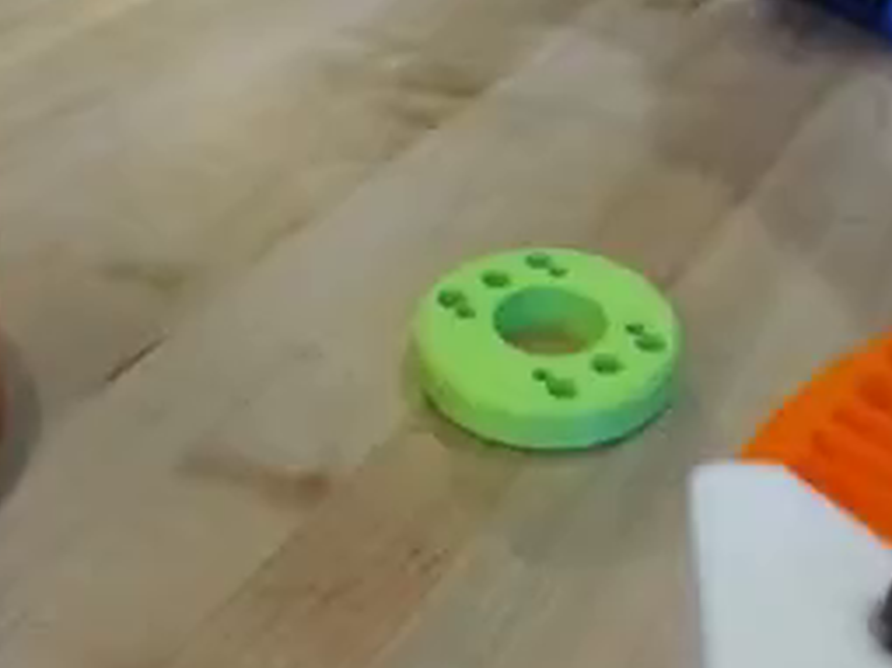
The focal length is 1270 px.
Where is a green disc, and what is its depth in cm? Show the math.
Position in the image: (547, 334)
Endpoints: (414, 349), (680, 349)
Apparent span = 680 − 414 = 266 px
Actual span ≈ 8.6 cm
Distance from the camera = focal length × actual span / apparent span = 1270 × 8.6 / 266 = 41.1 cm
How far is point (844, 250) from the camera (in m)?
0.510
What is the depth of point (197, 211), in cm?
48.8
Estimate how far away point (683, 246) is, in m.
0.501
